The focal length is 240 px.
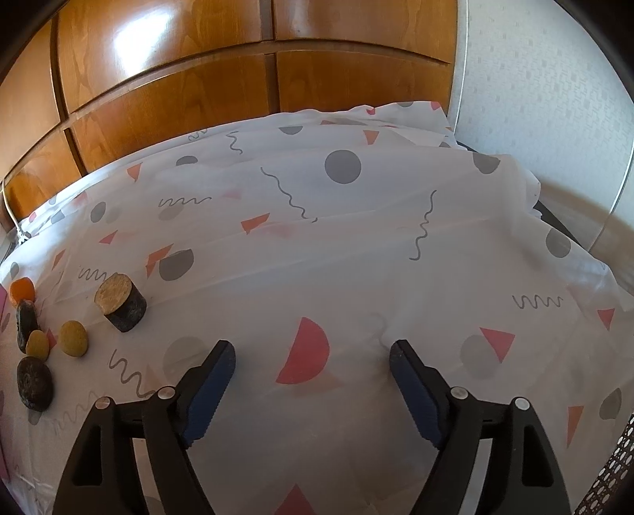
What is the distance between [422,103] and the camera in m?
0.272

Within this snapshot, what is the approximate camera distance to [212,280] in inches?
5.92

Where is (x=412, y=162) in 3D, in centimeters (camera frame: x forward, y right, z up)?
(17.9, 8.7, 9.8)

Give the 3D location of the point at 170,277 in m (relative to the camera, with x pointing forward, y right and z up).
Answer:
(0.153, -0.101, -0.001)

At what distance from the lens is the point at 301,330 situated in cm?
12.7

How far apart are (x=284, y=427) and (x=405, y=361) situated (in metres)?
0.060

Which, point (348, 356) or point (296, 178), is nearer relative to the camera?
point (348, 356)

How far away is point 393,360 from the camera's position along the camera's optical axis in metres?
0.105

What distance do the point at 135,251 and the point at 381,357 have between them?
0.210 metres

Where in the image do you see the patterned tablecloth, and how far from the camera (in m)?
(356, 246), 0.166 m

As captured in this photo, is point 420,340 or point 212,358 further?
point 420,340

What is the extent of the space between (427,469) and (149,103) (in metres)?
0.517

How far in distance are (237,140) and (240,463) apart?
0.989 feet

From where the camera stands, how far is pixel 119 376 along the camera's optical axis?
0.338ft

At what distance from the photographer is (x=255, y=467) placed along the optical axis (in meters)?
0.079

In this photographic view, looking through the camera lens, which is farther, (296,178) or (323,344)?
(296,178)

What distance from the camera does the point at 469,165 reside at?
16.6 centimetres

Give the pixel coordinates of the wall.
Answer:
(555, 79)

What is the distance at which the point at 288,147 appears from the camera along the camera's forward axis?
253 millimetres
